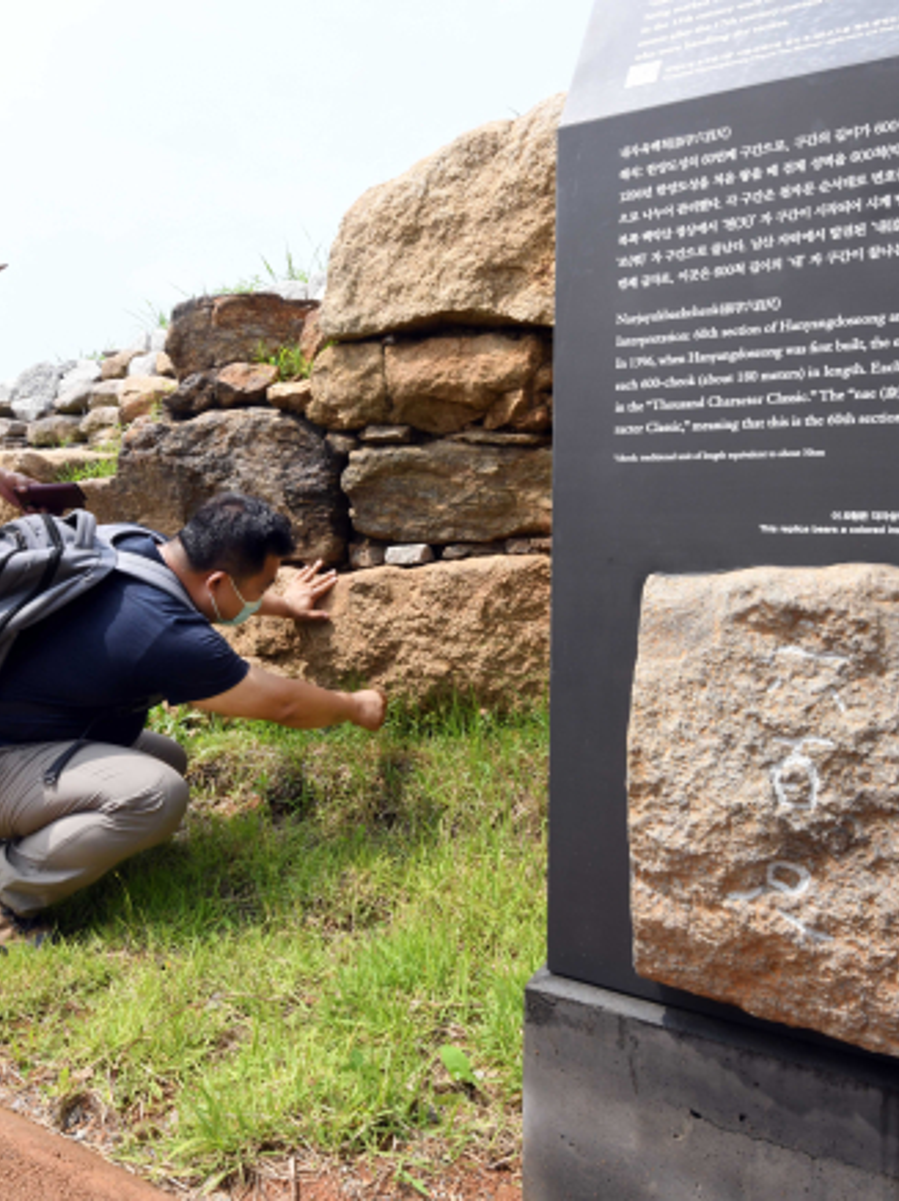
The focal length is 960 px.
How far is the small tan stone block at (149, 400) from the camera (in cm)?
554.3
